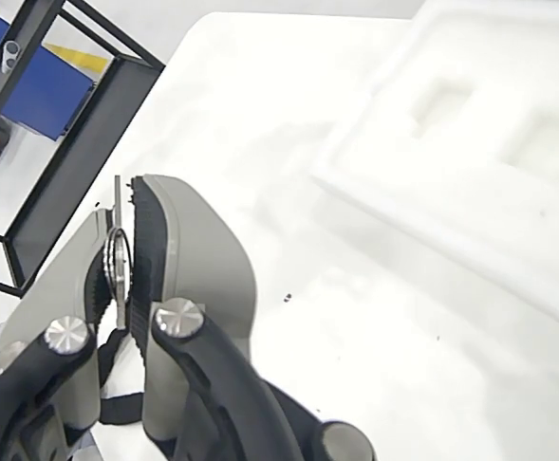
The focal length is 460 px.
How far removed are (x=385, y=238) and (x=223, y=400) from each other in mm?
371

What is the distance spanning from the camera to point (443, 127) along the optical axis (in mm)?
407

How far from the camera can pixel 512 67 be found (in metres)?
0.390

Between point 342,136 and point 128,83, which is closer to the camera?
point 342,136

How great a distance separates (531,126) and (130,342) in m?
0.462

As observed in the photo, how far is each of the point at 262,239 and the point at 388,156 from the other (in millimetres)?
159

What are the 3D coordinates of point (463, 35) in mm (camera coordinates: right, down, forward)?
(151, -164, 422)

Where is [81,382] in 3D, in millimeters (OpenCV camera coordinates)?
(-36, 29, 78)

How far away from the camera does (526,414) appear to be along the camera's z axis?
1.099 ft

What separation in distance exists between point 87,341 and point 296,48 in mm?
564

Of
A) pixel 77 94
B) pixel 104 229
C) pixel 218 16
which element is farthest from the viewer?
pixel 77 94

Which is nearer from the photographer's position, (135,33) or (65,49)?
(135,33)

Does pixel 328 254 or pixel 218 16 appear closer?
pixel 328 254

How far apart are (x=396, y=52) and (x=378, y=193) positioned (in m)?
0.144

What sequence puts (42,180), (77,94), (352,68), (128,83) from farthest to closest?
1. (77,94)
2. (42,180)
3. (128,83)
4. (352,68)

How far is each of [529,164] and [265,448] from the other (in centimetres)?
34.6

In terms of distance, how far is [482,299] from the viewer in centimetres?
37.5

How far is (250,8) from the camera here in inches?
64.41

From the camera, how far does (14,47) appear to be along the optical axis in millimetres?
969

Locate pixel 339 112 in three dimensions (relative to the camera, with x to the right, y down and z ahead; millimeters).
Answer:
(60, -126, 511)

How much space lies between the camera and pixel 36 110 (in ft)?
6.298

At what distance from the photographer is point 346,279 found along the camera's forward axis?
1.435 feet

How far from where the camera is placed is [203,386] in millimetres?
78
